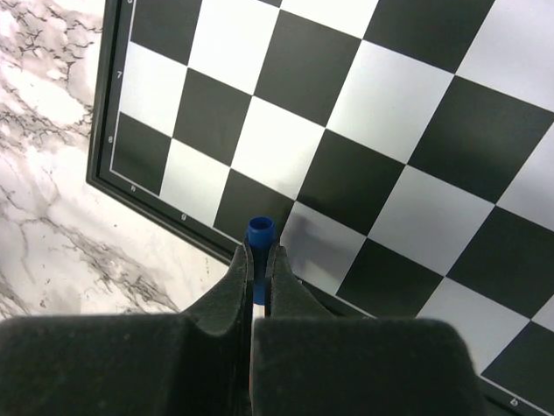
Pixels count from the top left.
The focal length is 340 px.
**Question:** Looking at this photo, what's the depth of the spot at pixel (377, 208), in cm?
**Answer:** 14.4 centimetres, roughly.

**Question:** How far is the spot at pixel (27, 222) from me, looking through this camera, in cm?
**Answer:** The depth is 27.6 centimetres.

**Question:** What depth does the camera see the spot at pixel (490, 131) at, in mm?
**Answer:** Depth: 121 millimetres.

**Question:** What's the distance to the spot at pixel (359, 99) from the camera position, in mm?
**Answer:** Roughly 134 millimetres from the viewpoint.

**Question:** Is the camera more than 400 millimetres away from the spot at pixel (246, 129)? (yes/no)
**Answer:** no

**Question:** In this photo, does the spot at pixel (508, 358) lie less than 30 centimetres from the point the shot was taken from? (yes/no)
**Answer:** yes

